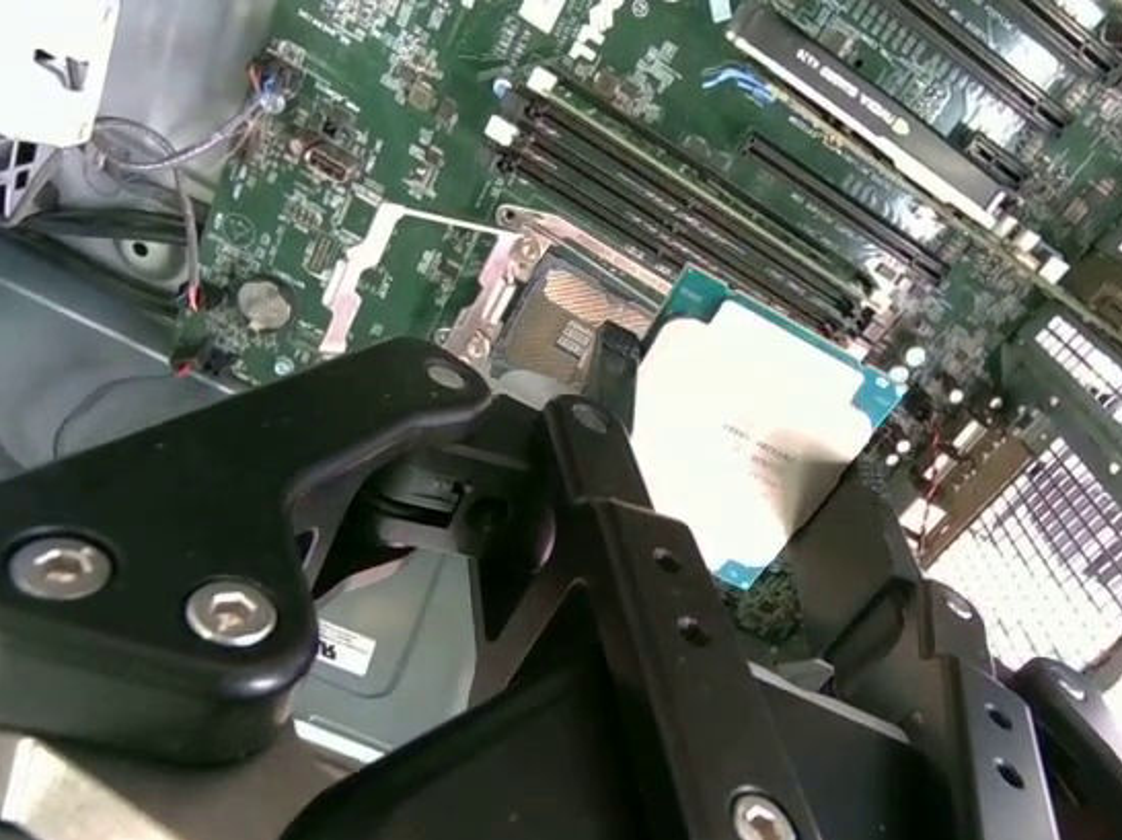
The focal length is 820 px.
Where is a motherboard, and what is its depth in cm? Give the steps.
Location: (479, 169)
Opposite edges: (208, 222), (1112, 222)
Apparent size = 1112 - 208 = 904 px
Real size: about 33.4 cm
Distance from the camera = focal length * real size / apparent size = 820 * 33.4 / 904 = 30.3 cm
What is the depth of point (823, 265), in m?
0.30
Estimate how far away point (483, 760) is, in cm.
6.6
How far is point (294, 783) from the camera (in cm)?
6.5
